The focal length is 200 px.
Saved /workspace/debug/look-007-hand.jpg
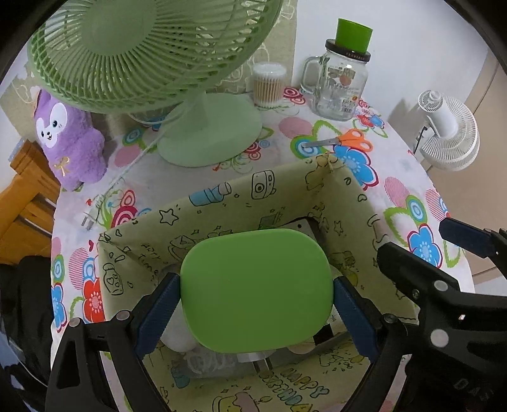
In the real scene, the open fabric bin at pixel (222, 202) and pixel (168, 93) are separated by 4.3 in, point to point.
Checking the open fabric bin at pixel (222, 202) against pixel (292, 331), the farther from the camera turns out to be the open fabric bin at pixel (222, 202).
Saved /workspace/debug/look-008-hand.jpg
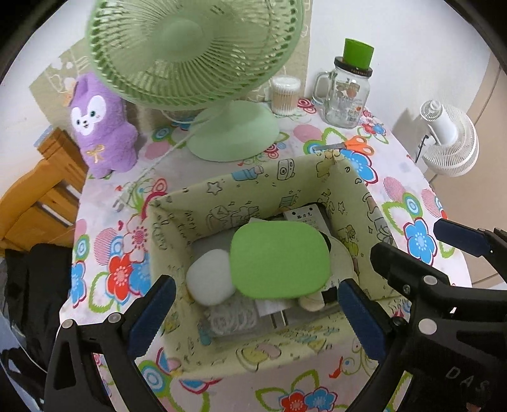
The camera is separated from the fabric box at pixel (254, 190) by 7.0 in.
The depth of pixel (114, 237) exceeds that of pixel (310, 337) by 5.0 in.
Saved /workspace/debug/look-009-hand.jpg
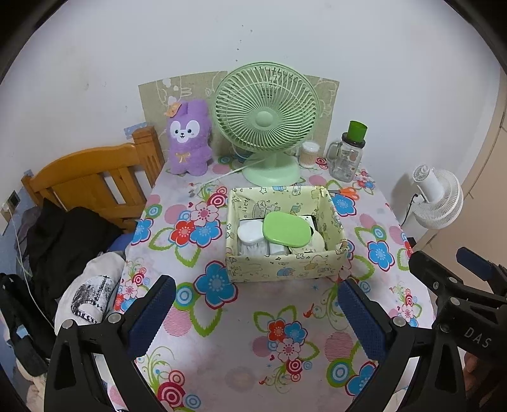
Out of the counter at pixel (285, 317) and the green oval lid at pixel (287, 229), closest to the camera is the counter.
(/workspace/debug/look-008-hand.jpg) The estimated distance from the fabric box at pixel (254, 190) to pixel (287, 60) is 5.9 in.
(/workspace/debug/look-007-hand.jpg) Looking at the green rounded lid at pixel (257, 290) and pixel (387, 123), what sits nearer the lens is the green rounded lid at pixel (257, 290).
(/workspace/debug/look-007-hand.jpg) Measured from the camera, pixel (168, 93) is 5.0 in away.
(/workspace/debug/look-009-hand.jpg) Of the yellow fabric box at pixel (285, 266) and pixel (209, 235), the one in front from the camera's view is the yellow fabric box at pixel (285, 266).
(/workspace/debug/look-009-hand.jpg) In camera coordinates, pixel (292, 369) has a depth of 9.6 in.
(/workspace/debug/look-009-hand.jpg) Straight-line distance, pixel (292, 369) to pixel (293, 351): 1.3 in.
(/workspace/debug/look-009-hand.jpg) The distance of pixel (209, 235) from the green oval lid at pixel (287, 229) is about 6.6 in.
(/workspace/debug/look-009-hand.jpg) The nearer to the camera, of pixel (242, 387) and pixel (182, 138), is pixel (242, 387).
